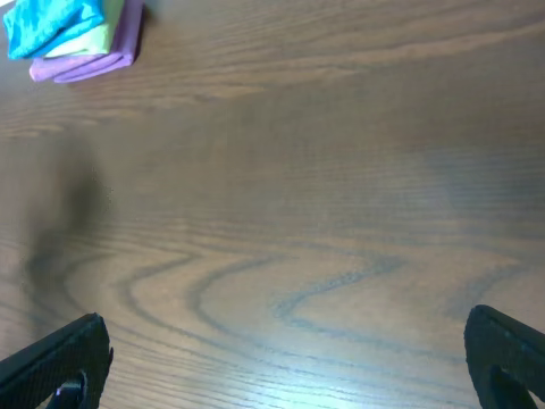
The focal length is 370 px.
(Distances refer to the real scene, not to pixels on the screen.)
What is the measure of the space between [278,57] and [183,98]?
129 millimetres

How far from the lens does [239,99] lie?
1.328ft

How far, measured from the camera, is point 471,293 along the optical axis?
0.835 feet

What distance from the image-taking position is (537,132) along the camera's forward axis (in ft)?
0.865

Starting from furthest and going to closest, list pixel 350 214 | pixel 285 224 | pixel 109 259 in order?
pixel 109 259, pixel 285 224, pixel 350 214

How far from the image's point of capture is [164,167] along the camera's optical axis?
0.427 metres

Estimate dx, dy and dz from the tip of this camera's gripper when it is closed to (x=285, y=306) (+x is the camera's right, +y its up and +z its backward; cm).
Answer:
(1.0, -5.2, -21.9)

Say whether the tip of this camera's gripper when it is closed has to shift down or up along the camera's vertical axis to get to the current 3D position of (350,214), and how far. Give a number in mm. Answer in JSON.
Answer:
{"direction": "up", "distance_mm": 26}

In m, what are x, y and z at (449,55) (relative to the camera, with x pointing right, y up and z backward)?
(0.152, 0.128, -0.311)

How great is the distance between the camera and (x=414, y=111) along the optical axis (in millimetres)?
310

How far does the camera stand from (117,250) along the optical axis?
42.4cm

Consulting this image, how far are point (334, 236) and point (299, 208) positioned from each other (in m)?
0.043

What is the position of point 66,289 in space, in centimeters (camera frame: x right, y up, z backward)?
(-24.8, -10.2, -44.5)

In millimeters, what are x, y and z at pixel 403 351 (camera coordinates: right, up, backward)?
(95, -106, -264)

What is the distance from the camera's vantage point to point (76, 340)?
8.3cm

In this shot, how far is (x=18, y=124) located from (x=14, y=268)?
0.836ft

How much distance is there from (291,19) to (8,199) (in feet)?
1.607

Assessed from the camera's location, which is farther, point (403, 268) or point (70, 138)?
point (70, 138)

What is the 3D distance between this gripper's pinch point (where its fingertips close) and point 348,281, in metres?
0.211

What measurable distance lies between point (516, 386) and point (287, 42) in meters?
0.385

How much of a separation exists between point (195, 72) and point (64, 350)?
42.1cm

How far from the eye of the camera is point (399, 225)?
290 millimetres

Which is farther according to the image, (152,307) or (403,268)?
(152,307)

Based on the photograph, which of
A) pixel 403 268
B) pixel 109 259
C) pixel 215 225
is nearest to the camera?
pixel 403 268

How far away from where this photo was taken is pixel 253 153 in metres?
0.375

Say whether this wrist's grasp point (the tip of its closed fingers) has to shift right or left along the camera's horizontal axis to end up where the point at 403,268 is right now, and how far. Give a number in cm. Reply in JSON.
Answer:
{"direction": "right", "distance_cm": 9.9}

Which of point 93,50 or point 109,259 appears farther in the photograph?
point 93,50
